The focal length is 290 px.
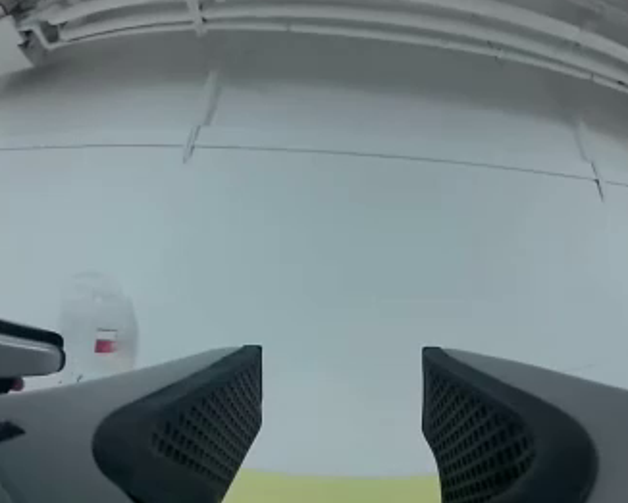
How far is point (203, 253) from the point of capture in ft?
4.22

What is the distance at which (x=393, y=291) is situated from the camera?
3.957 feet

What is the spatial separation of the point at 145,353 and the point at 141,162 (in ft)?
3.16

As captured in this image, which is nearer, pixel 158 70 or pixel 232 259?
pixel 232 259

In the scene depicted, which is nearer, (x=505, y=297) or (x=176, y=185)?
(x=505, y=297)

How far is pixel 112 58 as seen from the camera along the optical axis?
5.624ft

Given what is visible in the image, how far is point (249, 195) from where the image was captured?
1.35 meters

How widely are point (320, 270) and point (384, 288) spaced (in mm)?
279

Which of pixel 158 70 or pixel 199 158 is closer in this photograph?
pixel 199 158

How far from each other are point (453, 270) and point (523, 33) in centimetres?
134.8

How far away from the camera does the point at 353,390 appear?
111.1 centimetres

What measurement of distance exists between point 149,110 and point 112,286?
3.493ft

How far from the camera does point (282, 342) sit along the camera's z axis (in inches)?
46.26

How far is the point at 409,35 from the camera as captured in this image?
1.17 m

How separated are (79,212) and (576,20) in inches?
141.43

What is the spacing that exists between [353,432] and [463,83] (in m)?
2.01

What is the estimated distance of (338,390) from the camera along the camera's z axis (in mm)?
1115

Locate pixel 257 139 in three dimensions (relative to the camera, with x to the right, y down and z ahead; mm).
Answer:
(-306, -574, 1437)

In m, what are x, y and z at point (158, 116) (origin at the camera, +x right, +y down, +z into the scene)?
(-0.935, -0.762, 1.514)

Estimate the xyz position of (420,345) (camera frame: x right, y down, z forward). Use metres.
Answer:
(0.429, 0.397, 1.139)

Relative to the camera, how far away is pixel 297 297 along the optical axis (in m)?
1.22
